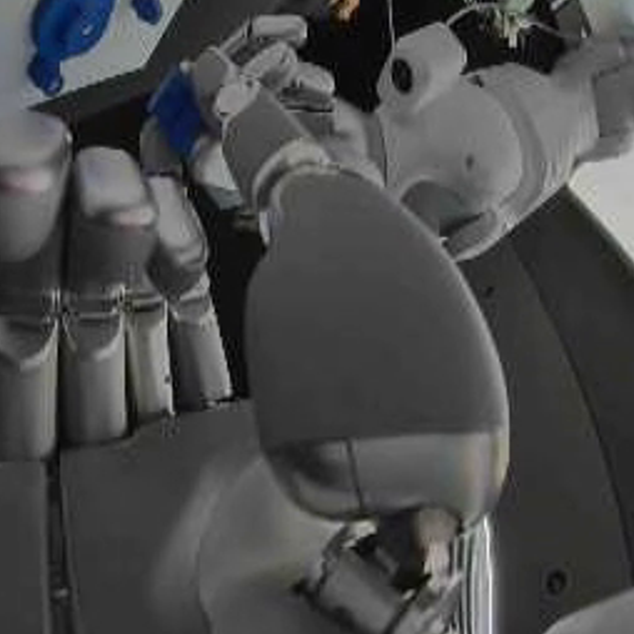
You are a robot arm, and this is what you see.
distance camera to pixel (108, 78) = 24.1 centimetres.
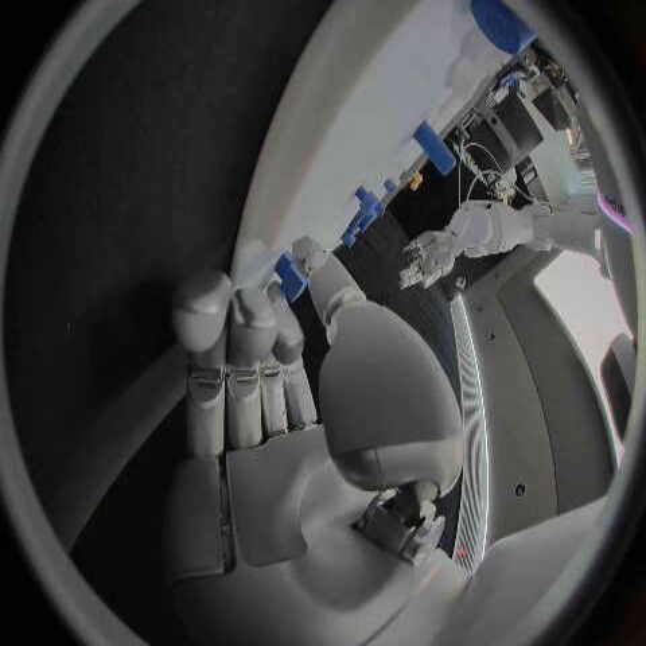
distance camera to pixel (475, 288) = 219.1 centimetres.
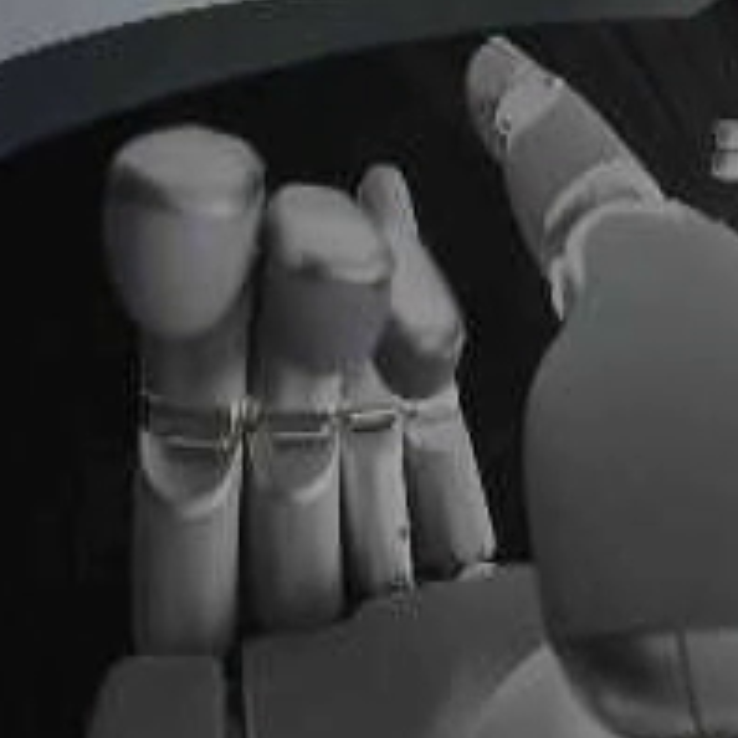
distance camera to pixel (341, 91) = 67.3 centimetres.
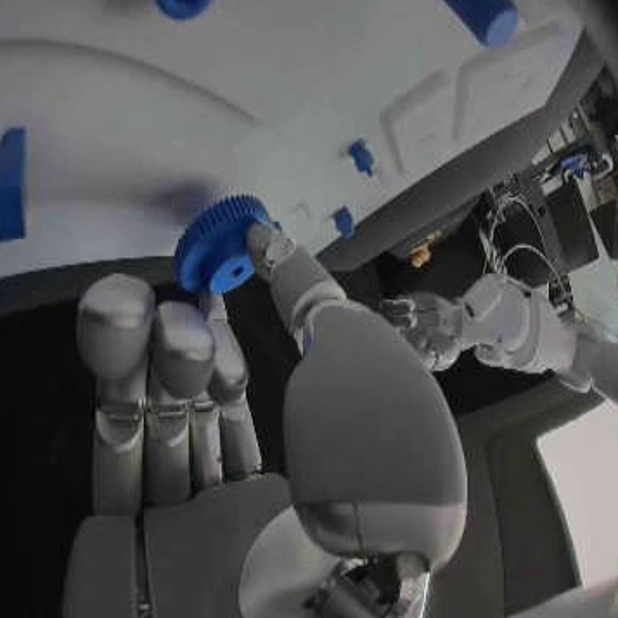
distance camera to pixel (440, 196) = 41.0 centimetres.
